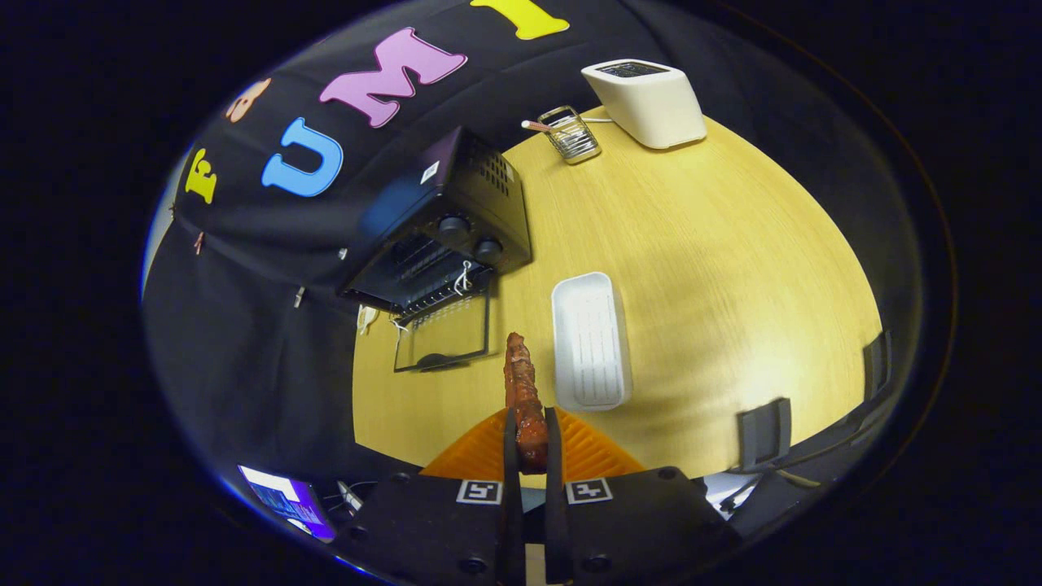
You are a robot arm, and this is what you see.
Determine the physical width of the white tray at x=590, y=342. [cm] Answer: Approximately 7.9 cm.
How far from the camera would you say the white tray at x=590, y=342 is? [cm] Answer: Depth: 28.6 cm.
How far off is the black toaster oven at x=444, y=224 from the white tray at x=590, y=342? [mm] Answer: My estimate is 226 mm.
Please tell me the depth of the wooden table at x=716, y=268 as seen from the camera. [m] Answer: 0.252 m or so.
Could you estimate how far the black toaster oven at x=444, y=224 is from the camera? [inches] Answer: About 11.2 in.
